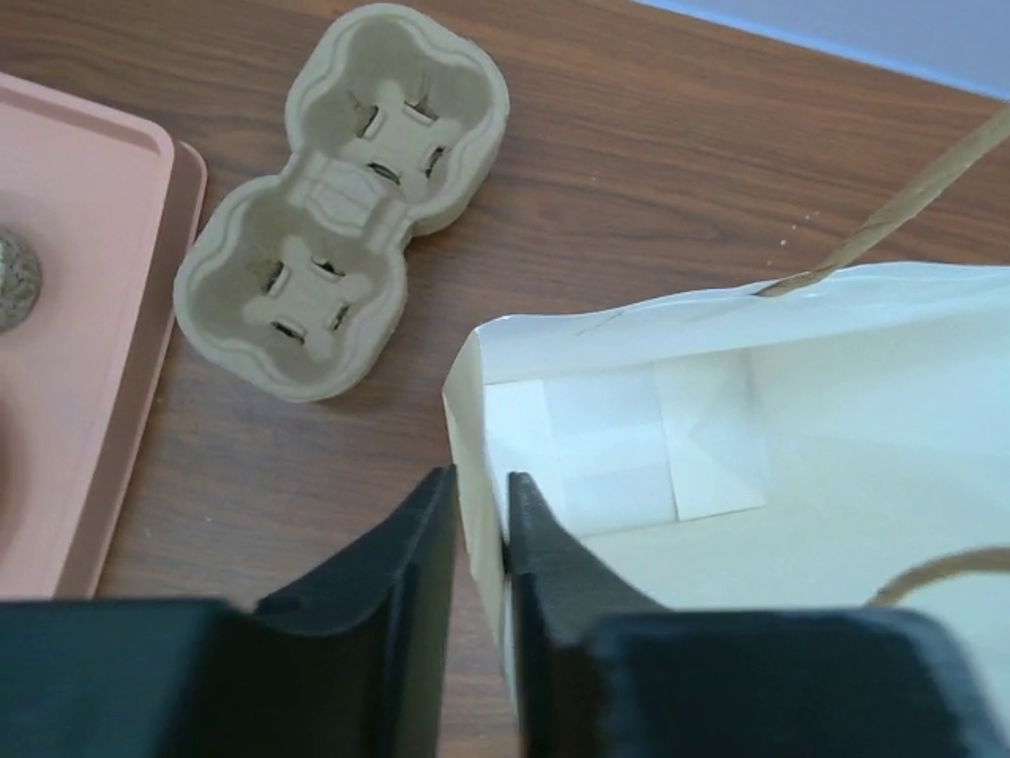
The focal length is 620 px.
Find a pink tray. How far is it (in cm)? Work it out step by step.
Position in the image: (100, 188)
Edge pixels: (103, 108), (103, 561)
Apparent size = 561 - 108 = 453 px
Physical size ≈ 25.9 cm
Depth = focal length * physical size / apparent size = 620 * 25.9 / 453 = 35.4 cm
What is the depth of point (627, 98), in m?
0.417
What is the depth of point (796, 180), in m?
0.431
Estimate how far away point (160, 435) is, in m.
0.370
